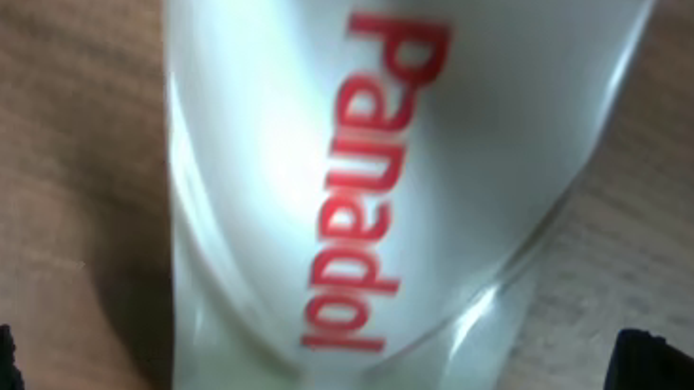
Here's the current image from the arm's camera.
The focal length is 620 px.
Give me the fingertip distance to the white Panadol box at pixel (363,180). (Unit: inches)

1.5 in

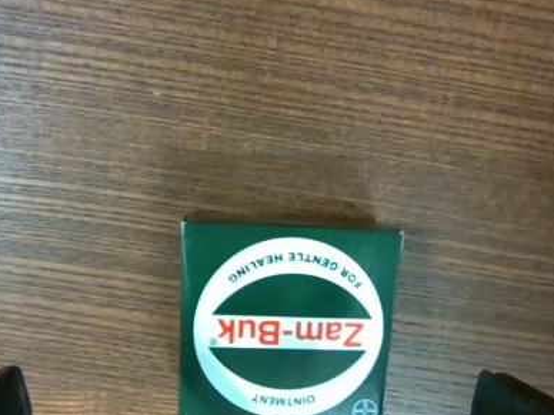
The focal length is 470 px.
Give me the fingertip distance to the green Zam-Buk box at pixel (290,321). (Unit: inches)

1.6 in

